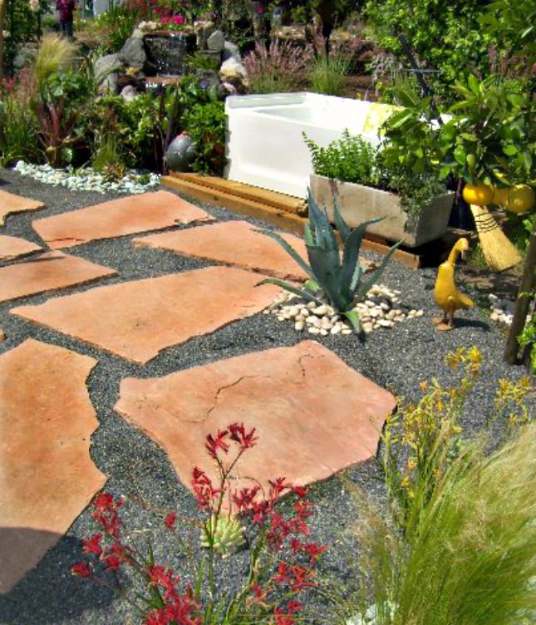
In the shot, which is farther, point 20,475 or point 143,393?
point 143,393

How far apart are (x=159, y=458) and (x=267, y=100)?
4.39 meters

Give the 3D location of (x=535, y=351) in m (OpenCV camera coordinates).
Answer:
(1.09, 0.16, 3.22)

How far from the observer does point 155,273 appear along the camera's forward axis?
14.8 ft

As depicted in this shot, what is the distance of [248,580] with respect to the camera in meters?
1.99

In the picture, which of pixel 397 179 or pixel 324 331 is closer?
pixel 324 331

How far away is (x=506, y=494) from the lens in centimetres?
170

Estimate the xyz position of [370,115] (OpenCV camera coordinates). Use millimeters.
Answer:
(755, -1452, 5809)

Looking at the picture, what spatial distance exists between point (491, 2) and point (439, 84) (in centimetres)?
66

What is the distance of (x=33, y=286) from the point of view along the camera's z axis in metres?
4.21

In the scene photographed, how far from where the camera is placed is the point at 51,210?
5613 millimetres

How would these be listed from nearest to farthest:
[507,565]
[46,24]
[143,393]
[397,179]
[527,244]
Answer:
[507,565] < [143,393] < [527,244] < [397,179] < [46,24]

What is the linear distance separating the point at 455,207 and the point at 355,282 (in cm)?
186

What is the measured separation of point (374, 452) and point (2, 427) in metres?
1.37

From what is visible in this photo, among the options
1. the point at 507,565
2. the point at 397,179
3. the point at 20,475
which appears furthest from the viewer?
the point at 397,179

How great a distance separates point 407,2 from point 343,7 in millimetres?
10214

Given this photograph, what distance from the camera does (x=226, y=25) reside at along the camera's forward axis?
14336mm

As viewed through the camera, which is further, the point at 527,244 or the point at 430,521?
the point at 527,244

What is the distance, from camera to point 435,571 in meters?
1.73

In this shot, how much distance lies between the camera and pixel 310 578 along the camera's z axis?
2227mm

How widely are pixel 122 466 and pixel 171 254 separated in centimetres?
221

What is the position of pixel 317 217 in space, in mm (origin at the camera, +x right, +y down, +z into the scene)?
(259, -502, 4152)

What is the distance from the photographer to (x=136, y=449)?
2842 millimetres
